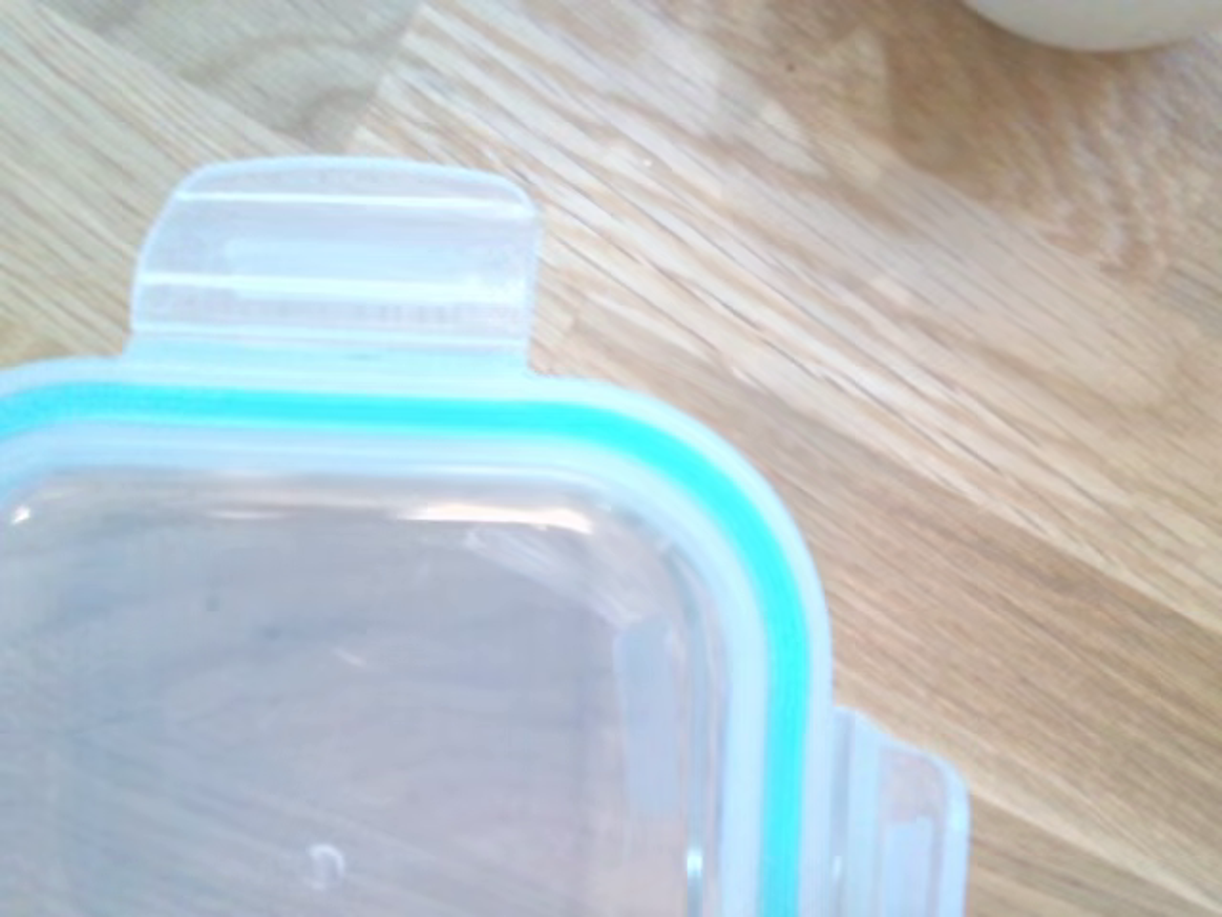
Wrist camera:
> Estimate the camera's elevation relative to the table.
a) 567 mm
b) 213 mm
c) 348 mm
b
